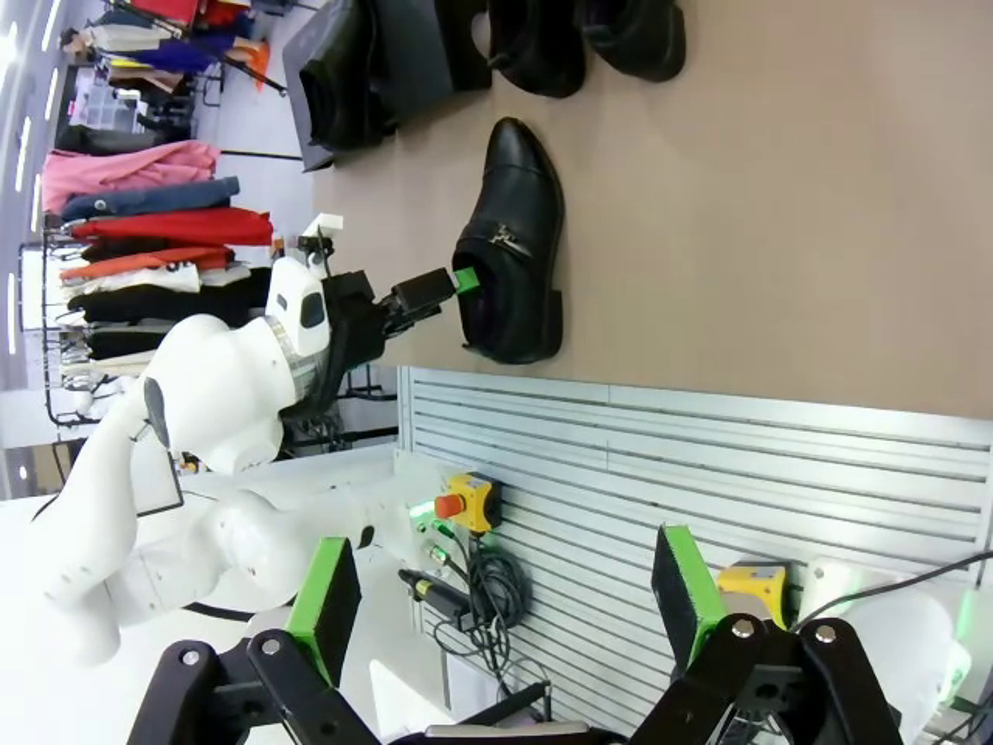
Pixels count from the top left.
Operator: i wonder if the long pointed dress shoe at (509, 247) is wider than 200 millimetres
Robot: no
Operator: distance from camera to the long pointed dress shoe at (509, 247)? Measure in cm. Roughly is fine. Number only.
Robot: 54
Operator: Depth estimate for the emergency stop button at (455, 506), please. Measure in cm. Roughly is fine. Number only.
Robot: 88
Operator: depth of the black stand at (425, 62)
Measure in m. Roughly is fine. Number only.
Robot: 0.61
